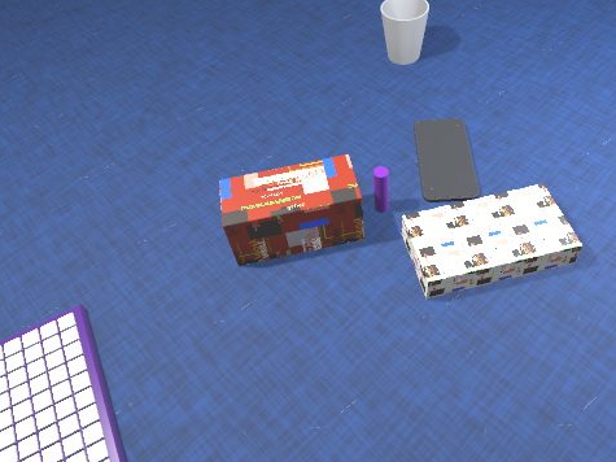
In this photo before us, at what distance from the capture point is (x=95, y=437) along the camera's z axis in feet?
1.709

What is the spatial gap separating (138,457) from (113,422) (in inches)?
1.64

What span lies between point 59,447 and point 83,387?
5.6 cm

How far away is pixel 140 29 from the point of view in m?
0.966

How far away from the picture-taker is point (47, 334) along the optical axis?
23.38 inches

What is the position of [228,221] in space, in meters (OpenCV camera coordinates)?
(-0.083, -0.011, 0.578)

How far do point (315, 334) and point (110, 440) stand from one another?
0.707 ft

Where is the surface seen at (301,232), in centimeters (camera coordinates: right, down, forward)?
(-0.7, 0.2, 60.6)

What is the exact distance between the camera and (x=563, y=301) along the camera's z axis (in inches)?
22.03

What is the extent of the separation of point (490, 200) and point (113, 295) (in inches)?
17.40

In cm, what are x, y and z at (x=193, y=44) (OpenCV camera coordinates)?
(-19.4, -31.7, 91.8)

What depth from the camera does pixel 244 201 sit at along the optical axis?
0.591m

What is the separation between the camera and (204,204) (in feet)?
2.296

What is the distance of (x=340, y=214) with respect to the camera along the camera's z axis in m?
0.592

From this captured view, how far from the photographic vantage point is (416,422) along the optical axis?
1.666 ft

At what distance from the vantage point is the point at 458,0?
91.0cm
